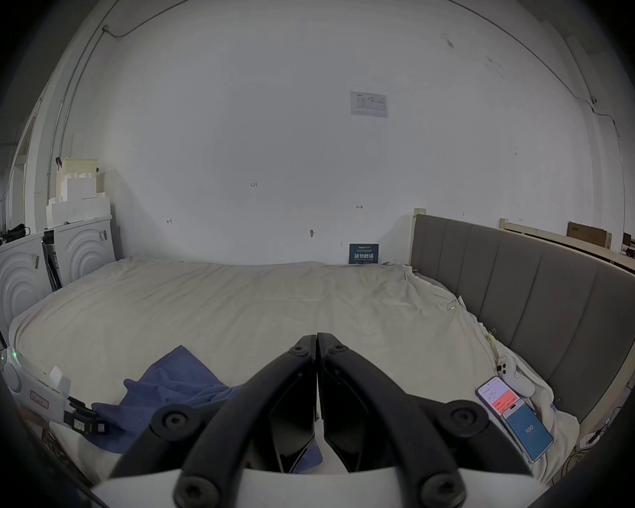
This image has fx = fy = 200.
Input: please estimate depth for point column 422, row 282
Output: around 786mm
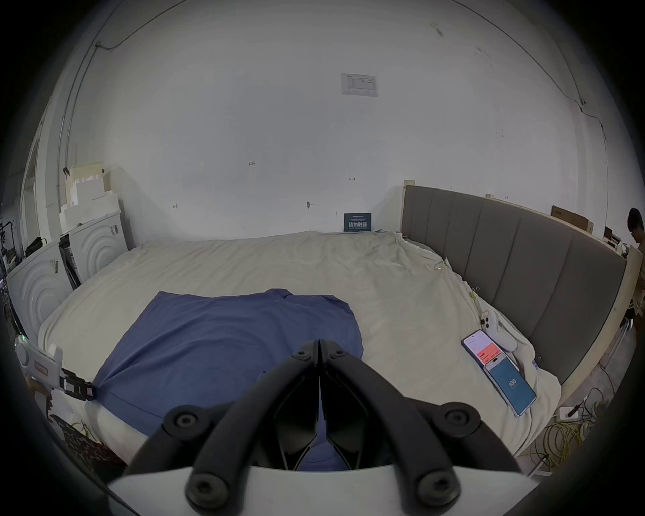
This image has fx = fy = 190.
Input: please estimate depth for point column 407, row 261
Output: around 710mm
